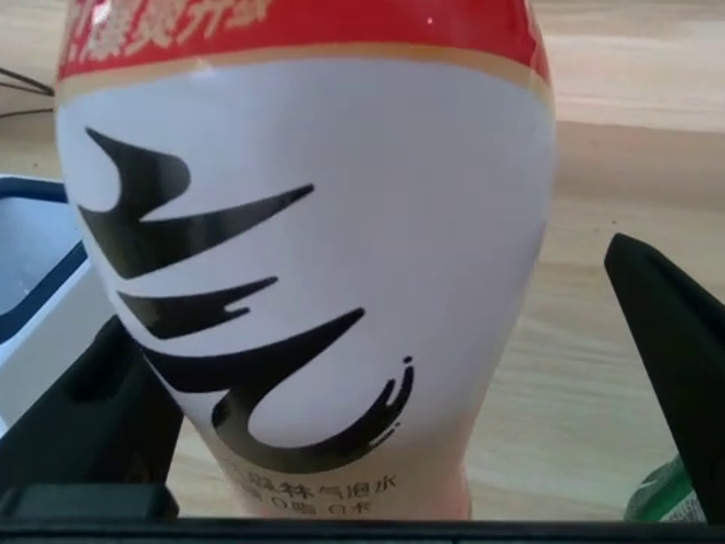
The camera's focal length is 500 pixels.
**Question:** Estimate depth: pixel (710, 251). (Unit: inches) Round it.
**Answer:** 12 in

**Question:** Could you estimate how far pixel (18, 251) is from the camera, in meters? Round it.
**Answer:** 0.21 m

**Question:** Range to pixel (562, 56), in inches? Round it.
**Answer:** 16 in

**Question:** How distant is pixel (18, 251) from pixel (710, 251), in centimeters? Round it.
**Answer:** 37 cm

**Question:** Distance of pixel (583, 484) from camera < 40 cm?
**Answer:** yep

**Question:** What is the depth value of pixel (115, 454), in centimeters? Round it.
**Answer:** 7 cm

